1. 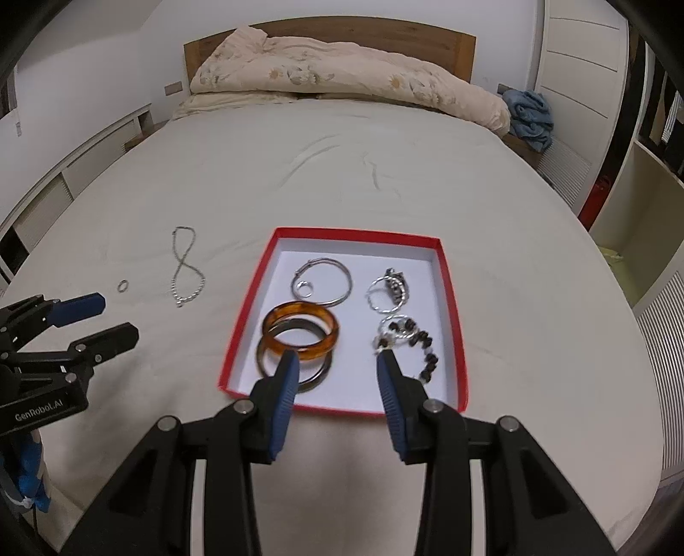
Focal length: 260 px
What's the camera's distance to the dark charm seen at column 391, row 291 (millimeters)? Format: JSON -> {"estimate_mm": 293}
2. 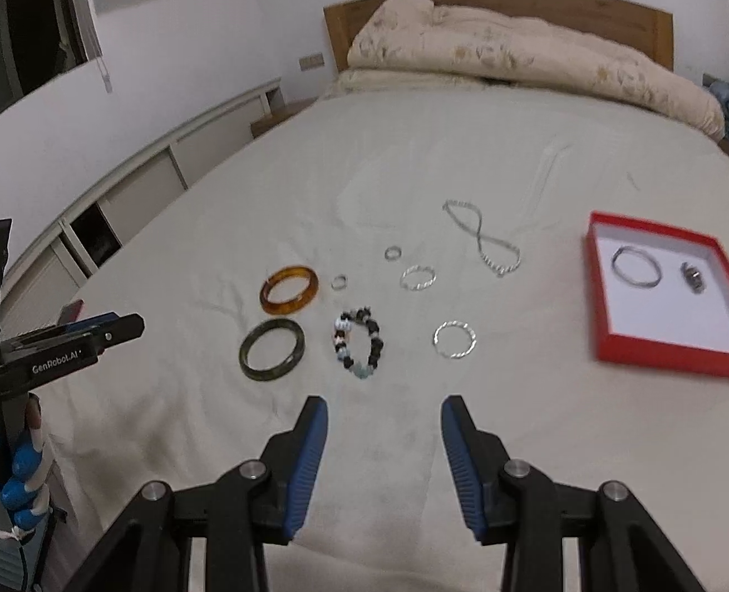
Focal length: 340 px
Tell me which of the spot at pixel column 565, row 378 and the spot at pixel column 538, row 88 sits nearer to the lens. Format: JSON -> {"estimate": "spot at pixel column 565, row 378"}
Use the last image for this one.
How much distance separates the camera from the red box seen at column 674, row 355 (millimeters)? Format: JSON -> {"estimate_mm": 203}
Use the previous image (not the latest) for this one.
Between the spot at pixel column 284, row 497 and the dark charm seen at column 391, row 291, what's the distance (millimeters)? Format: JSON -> {"estimate_mm": 238}
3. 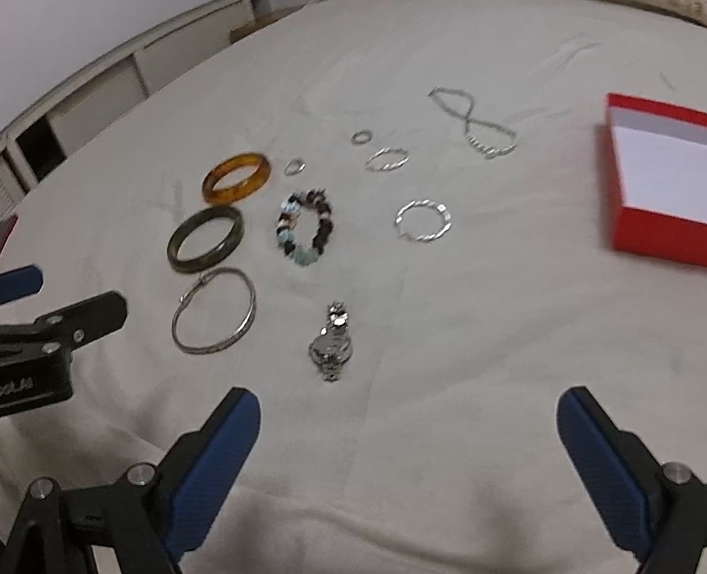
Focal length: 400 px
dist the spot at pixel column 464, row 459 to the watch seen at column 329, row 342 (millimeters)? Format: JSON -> {"estimate_mm": 100}
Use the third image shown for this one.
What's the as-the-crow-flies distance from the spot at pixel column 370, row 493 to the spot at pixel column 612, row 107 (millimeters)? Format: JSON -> {"estimate_mm": 402}
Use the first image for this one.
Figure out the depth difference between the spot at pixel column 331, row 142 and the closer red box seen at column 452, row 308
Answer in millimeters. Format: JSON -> {"estimate_mm": 361}
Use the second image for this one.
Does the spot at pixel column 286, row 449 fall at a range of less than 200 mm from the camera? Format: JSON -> {"estimate": true}
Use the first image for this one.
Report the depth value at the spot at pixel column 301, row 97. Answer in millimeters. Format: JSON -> {"estimate_mm": 1028}
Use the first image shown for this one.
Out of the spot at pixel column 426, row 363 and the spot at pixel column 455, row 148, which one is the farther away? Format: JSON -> {"estimate": "spot at pixel column 455, row 148"}
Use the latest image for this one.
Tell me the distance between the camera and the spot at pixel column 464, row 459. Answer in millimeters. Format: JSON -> {"estimate_mm": 169}
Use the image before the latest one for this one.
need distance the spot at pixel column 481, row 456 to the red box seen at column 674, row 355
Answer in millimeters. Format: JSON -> {"estimate_mm": 271}
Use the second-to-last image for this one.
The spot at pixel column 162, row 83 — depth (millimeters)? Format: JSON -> {"estimate_mm": 1134}
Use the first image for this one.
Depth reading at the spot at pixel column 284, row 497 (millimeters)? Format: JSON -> {"estimate_mm": 164}
